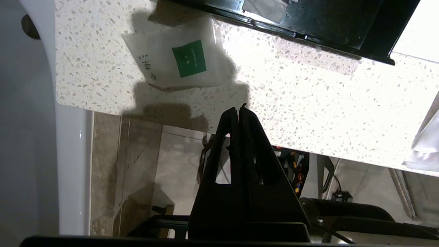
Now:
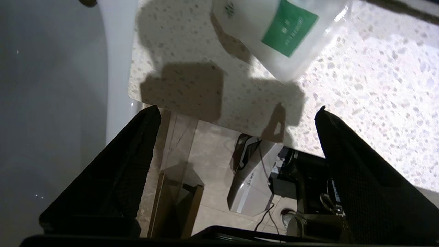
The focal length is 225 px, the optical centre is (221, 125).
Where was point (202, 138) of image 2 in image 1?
[167, 156]
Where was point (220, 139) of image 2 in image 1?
[184, 155]
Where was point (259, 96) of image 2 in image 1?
[160, 91]
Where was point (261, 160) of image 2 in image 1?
[222, 169]
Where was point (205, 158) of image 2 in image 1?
[172, 176]
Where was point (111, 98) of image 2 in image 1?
[59, 119]
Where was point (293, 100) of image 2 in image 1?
[185, 92]
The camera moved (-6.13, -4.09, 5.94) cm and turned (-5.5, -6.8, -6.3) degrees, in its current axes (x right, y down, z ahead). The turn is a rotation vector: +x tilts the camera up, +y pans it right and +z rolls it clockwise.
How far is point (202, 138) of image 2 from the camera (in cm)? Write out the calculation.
Same point in image 1: (167, 156)
Lens distortion: small
Corrected for the turn = (167, 156) rotated by (5.5, 6.8, 6.3) degrees = (193, 129)
Shift in x = 193 - 202 = -9 px, too small to triangulate
Depth by eye ≈ 121.8 cm
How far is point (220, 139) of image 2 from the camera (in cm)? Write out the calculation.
Same point in image 1: (184, 155)
Lens distortion: small
Corrected for the turn = (184, 155) rotated by (5.5, 6.8, 6.3) degrees = (209, 130)
Shift in x = 209 - 220 = -11 px
Pixels from centre = 209 - 221 = -12 px
Depth = (focal length * move right - pixels from centre * move ahead) / shift = (225 * (-6.13) - (-12) * 5.94) / (-11) = (-1379.25 - (-71.28)) / (-11) = -1307.97 / (-11) = 118.9 cm
